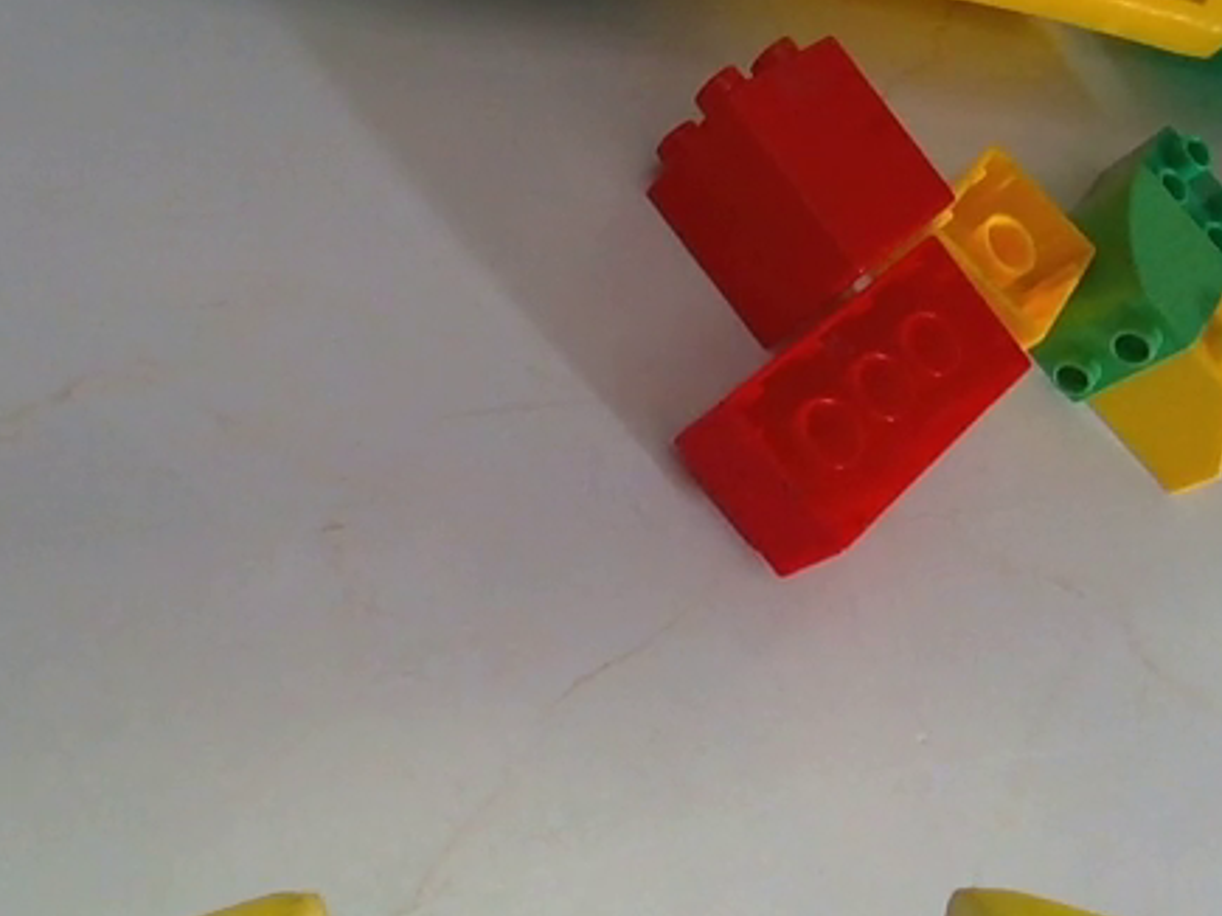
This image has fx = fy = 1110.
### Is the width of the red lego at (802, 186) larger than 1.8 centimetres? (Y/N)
Y

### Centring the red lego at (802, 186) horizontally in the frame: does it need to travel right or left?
left

